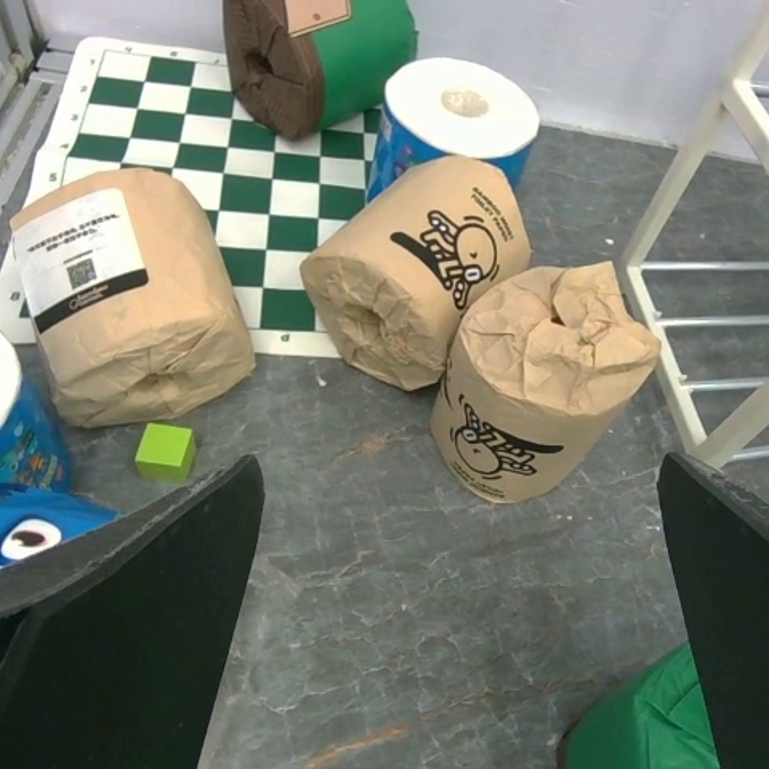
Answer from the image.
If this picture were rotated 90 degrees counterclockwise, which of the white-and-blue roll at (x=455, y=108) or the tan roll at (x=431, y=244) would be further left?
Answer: The white-and-blue roll
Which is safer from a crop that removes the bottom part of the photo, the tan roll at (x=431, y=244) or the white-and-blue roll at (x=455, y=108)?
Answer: The white-and-blue roll
